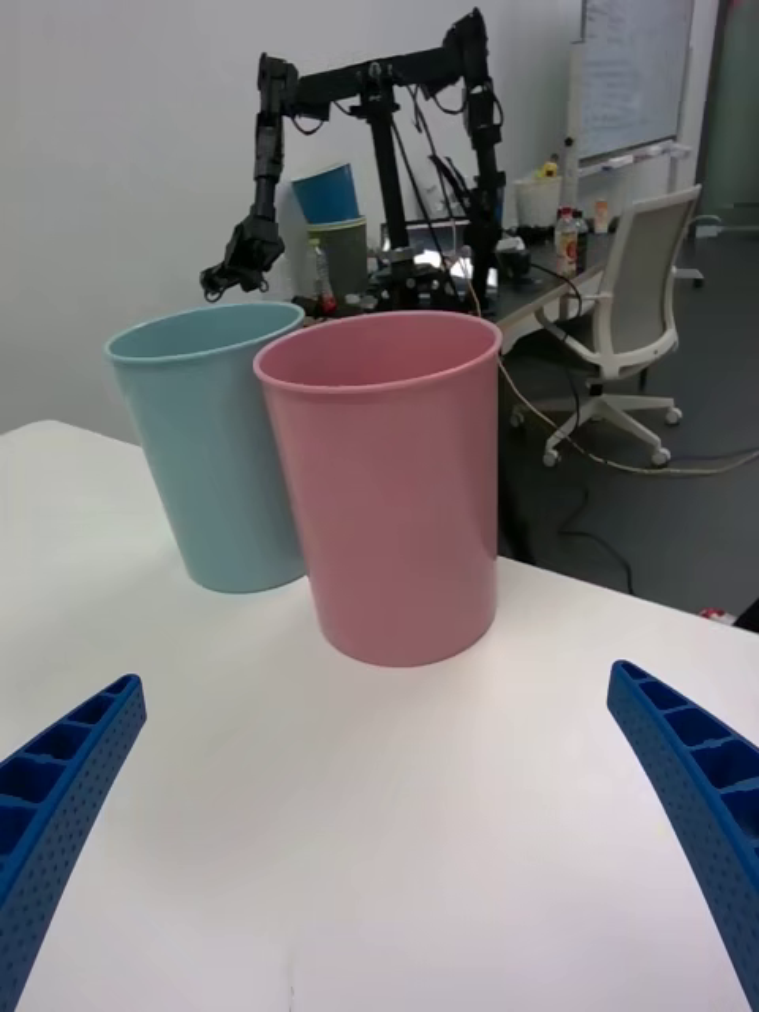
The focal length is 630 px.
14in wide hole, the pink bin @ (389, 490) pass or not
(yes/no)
Yes.
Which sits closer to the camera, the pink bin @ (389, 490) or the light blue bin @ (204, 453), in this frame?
The pink bin.
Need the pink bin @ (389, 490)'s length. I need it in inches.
10.4in.
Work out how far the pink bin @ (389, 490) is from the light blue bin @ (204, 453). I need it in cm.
18.0cm.
